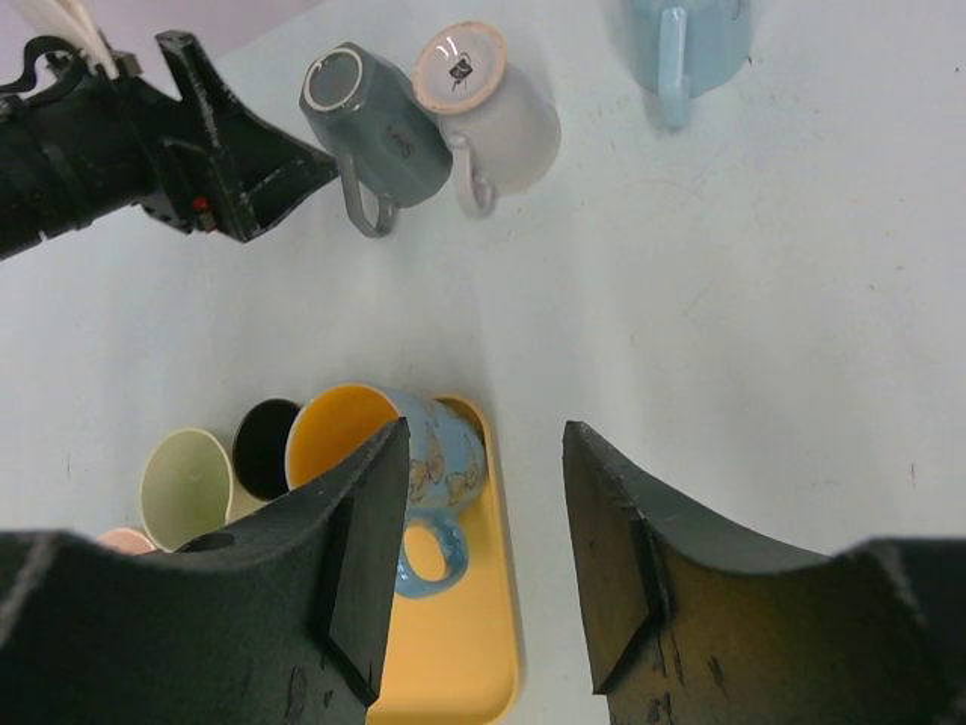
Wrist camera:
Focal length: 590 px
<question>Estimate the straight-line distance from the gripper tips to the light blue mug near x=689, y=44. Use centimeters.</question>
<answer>Roughly 32.7 centimeters.</answer>
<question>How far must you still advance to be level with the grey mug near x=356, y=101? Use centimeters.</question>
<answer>Roughly 29.6 centimeters.</answer>
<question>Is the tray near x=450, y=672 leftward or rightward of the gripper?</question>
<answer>Left.</answer>
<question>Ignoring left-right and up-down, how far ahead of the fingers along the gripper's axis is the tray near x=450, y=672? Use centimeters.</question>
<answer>Roughly 0.9 centimeters.</answer>
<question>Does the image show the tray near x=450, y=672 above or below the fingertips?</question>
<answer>Below.</answer>
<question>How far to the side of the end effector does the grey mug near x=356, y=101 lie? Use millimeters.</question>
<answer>86 millimeters left.</answer>
